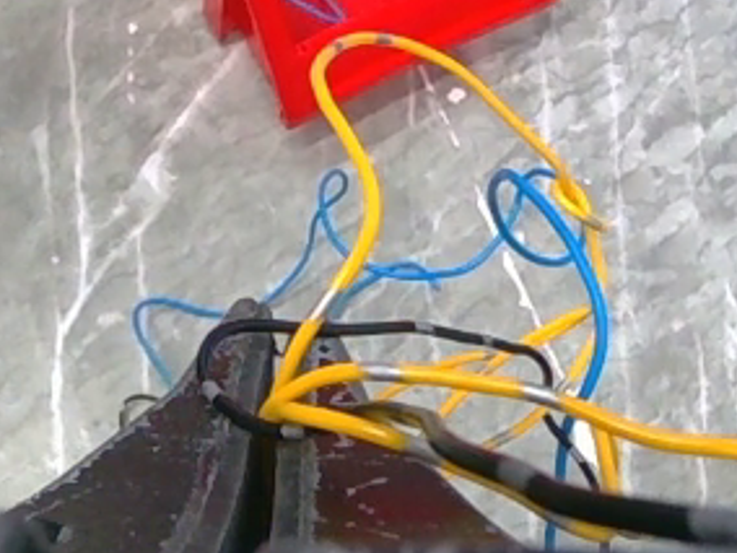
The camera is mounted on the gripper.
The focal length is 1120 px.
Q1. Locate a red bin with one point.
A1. column 439, row 3

